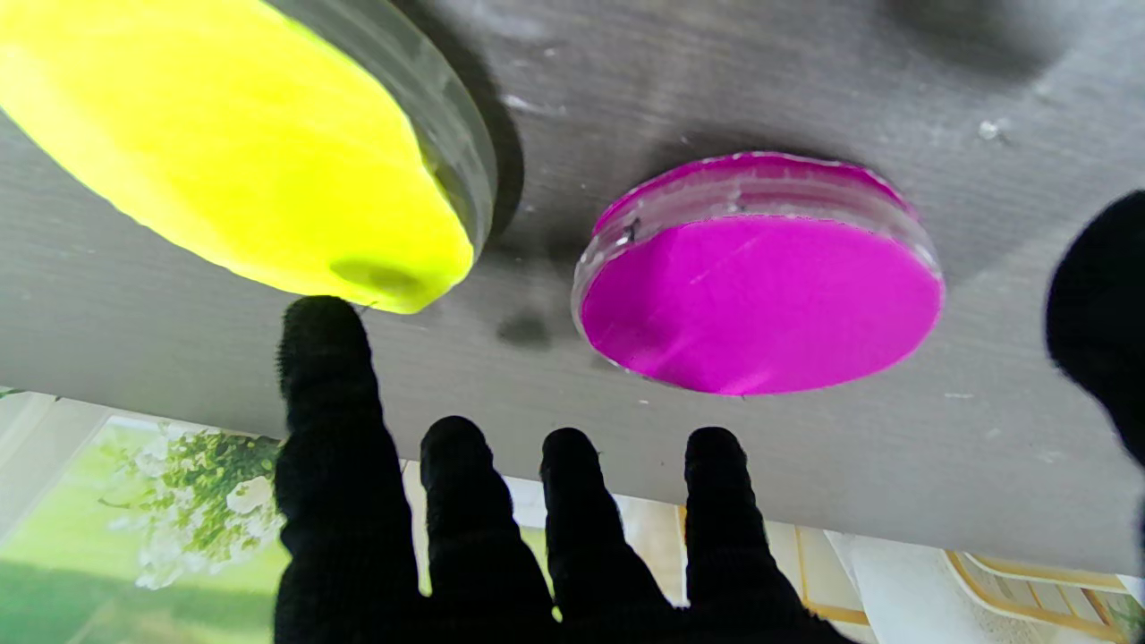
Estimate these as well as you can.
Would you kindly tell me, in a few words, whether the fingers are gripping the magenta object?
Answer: No, they aren't gripping it.
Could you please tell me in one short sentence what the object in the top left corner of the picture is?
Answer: It is a shallow, round, clear-sided dish with a bright yellow face.
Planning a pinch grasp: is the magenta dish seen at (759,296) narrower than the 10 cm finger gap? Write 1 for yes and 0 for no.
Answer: 1
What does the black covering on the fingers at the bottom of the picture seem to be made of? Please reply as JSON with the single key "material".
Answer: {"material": "fabric"}
